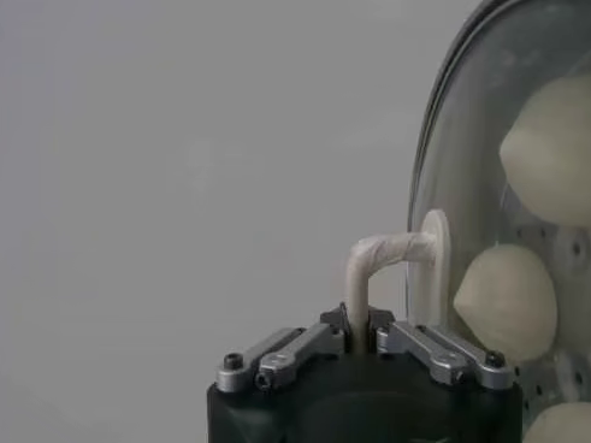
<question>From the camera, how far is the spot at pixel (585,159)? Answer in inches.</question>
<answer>6.1 in</answer>
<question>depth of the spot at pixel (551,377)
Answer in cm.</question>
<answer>22.5 cm</answer>
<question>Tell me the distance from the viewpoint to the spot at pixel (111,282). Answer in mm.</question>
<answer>494 mm</answer>
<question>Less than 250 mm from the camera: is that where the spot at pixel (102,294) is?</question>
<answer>no</answer>
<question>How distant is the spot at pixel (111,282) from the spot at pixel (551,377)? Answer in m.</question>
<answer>0.462 m</answer>
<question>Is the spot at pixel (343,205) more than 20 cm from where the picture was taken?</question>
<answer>yes</answer>
